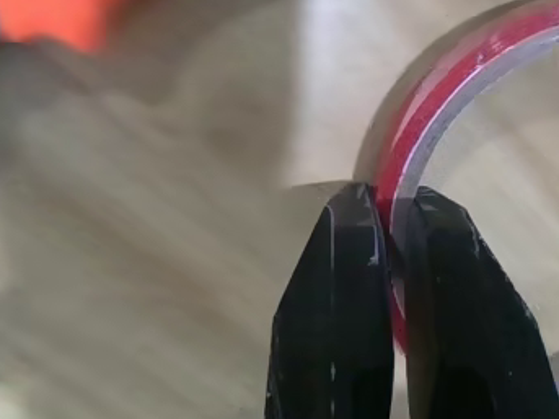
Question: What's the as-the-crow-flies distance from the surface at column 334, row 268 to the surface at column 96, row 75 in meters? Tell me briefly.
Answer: Somewhere around 0.051 m.

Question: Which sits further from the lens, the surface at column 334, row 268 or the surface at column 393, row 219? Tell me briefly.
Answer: the surface at column 393, row 219

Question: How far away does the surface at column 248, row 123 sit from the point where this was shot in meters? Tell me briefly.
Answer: The camera is 0.116 m from the surface at column 248, row 123.

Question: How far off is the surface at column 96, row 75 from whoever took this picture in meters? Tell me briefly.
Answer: Close to 0.109 m.

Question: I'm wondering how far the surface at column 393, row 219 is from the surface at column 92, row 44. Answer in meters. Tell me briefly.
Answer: Straight line: 0.060 m.

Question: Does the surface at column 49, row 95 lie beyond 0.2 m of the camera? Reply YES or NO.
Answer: NO

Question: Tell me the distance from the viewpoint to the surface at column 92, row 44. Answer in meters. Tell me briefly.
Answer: Around 0.106 m.

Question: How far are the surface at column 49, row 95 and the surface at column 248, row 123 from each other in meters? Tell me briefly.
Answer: Around 0.033 m, point to point.

